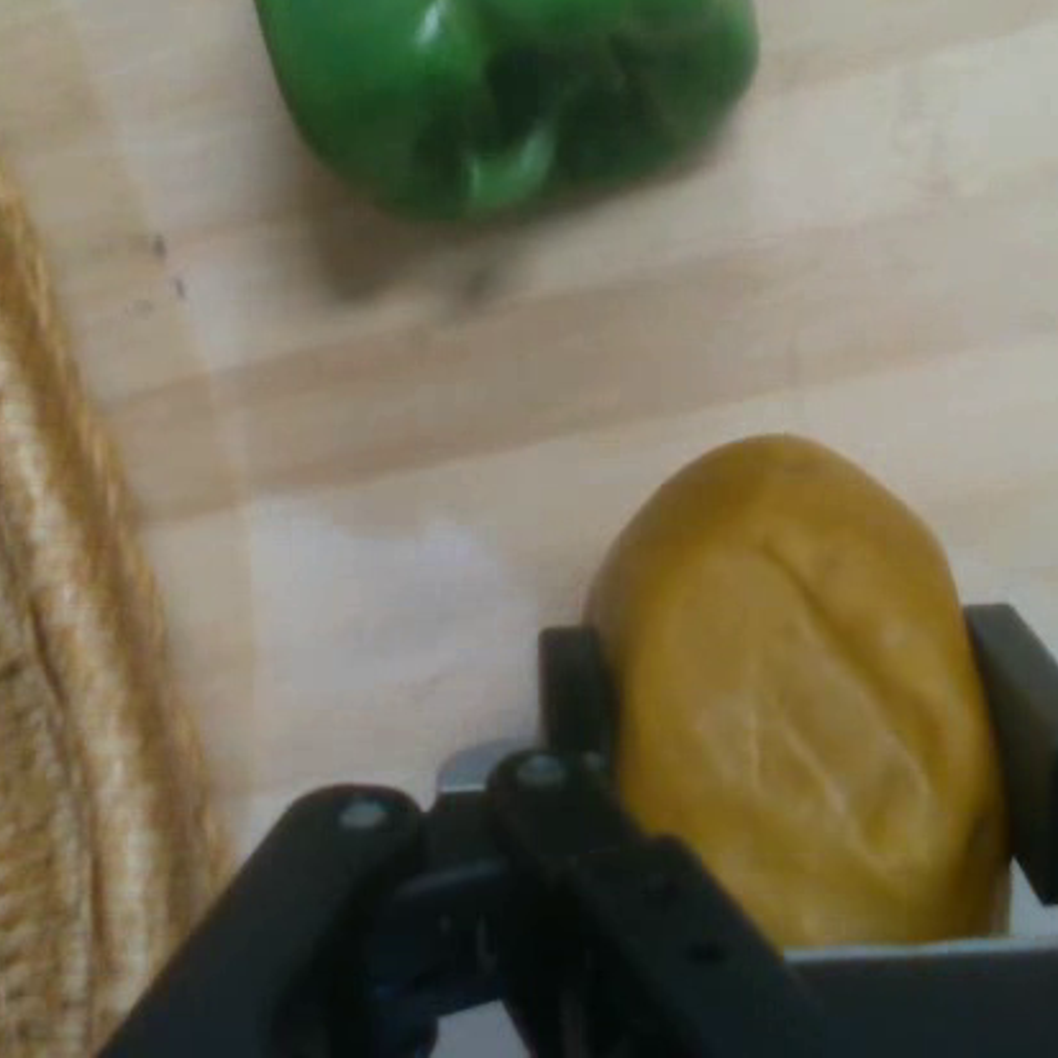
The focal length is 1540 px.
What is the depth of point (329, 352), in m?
0.271
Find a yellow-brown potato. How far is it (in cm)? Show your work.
Pixel: (772, 608)
Opposite edges: (621, 726), (975, 667)
Span in the image = √((975 - 621)² + (726 - 667)²) = 359 px
Actual span ≈ 3.9 cm
Depth = focal length × actual span / span in the image = 1540 × 3.9 / 359 = 16.7 cm
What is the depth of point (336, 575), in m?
0.265
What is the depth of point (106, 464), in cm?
22.7
